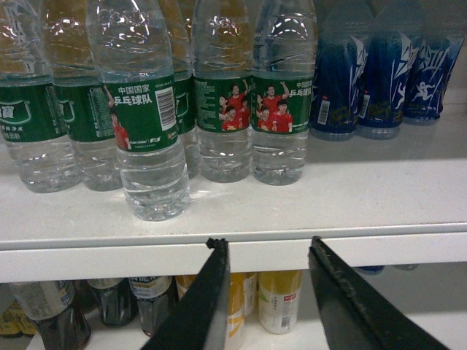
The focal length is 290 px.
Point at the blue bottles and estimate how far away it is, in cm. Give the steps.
Position in the image: (379, 73)
Edges: (365, 64), (409, 72)
Apparent size = √((409 − 365)² + (72 − 64)²) = 45 px
Real size ≈ 6.0 cm
Distance from the camera = focal length × real size / apparent size = 290 × 6.0 / 45 = 38.7 cm
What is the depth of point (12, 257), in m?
0.250
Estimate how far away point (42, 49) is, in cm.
26.3
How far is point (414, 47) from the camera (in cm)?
39.9
